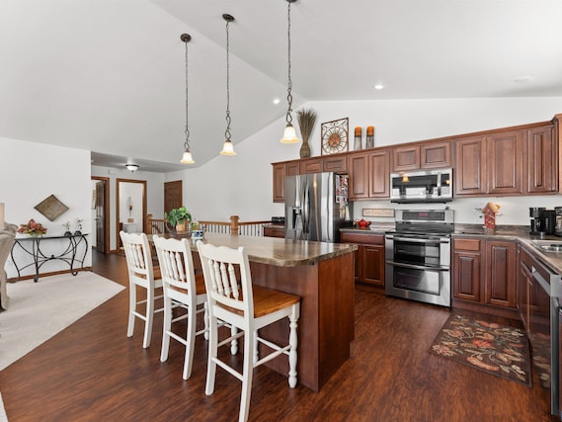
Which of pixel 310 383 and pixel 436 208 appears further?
pixel 436 208

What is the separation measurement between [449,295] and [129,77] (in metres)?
5.21

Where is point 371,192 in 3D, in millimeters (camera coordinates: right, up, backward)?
(1456, 303, -4455)

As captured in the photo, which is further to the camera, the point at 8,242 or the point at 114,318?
the point at 114,318

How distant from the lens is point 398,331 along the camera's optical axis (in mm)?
2776

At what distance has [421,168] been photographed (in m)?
4.01

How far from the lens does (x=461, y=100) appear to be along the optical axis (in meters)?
4.05

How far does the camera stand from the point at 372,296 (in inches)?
152

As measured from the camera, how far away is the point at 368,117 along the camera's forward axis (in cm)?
485

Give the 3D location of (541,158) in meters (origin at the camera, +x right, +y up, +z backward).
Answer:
(2.98, 0.60, -3.21)

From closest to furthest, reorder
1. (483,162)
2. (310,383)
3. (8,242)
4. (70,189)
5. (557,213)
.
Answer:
(310,383) < (8,242) < (557,213) < (483,162) < (70,189)

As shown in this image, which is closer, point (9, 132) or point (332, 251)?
point (332, 251)

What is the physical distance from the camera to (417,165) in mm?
4040

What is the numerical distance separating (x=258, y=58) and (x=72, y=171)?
4.20 meters

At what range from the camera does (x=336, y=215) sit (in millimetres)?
4425

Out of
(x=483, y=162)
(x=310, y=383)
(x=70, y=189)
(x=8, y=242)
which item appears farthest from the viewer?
(x=70, y=189)

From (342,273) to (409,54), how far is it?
2409mm

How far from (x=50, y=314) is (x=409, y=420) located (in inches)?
149

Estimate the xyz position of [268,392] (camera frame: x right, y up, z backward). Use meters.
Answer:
(-0.09, -1.22, -1.84)

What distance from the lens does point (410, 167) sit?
4099 mm

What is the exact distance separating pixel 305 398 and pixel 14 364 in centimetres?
233

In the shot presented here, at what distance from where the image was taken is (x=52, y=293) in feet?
13.1

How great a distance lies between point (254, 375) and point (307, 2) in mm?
3095
